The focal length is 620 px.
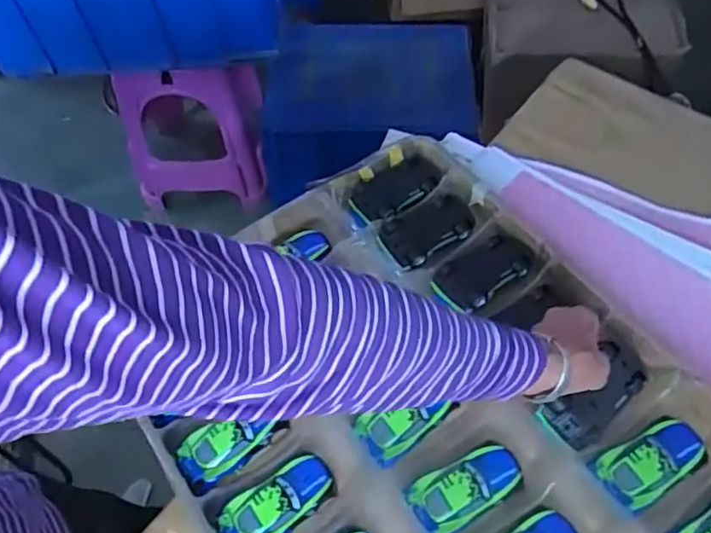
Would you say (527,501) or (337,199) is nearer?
(527,501)

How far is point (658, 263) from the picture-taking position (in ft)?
2.36

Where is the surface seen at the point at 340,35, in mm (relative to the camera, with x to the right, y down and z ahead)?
(-38, -596, 1598)

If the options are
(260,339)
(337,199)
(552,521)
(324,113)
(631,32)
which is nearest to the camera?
(260,339)

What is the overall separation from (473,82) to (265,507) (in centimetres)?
121.5

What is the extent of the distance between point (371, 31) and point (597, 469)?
54.00 inches

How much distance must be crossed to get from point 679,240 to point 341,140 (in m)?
0.94

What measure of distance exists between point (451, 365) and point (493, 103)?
1.05 meters

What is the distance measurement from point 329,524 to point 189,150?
1.69 meters

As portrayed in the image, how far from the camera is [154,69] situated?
128.4 centimetres

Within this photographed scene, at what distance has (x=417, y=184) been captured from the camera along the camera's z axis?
0.76 metres

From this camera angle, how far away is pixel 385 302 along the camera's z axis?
389 mm

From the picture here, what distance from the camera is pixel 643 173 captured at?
0.80 metres

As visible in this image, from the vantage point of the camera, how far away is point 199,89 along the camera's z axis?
1393 millimetres

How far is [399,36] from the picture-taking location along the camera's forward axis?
1605 mm

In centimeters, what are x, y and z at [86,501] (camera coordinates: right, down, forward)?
(-25.6, 22.4, 57.8)

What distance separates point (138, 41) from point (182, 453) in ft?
3.08

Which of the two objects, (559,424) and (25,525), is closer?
(25,525)

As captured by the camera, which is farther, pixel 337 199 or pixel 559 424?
pixel 337 199

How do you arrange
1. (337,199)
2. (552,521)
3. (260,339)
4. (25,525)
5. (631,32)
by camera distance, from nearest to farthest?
(260,339) → (25,525) → (552,521) → (337,199) → (631,32)

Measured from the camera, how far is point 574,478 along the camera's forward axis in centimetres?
54.9

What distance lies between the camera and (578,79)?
2.817ft

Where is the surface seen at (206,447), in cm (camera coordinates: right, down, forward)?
(-14.5, 17.5, 59.0)
